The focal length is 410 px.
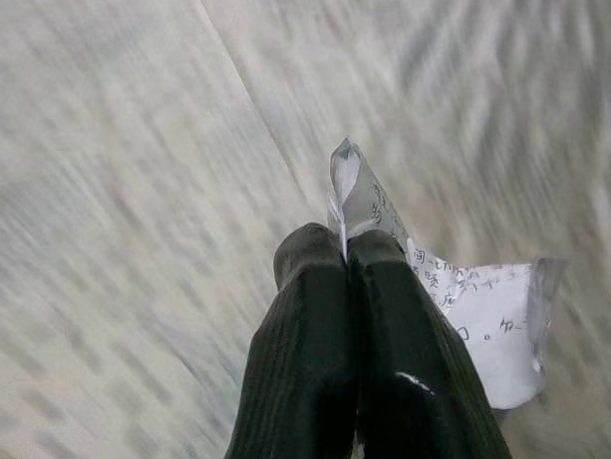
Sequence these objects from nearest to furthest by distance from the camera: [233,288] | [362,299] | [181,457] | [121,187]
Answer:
1. [362,299]
2. [181,457]
3. [233,288]
4. [121,187]

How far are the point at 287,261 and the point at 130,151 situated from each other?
0.162 metres

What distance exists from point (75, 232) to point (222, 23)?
0.191 meters

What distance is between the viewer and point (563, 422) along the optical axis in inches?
5.78

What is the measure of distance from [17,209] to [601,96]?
0.356 meters

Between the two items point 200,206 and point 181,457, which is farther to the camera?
point 200,206

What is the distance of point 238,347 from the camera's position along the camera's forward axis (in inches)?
6.15

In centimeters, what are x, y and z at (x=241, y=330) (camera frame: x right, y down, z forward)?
(-2.5, 4.0, 16.0)

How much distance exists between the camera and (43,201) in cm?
19.1

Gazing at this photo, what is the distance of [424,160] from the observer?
0.735ft

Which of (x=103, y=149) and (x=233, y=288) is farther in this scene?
(x=103, y=149)

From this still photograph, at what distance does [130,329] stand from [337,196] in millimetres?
103

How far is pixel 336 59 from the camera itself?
27.6cm

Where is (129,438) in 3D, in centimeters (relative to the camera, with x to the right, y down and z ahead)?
(-5.9, 7.0, 13.7)

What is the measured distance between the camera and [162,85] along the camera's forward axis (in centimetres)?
24.7

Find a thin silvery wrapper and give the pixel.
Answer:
(472, 312)

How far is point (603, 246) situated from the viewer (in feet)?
0.651

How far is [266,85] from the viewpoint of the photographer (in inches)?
9.99
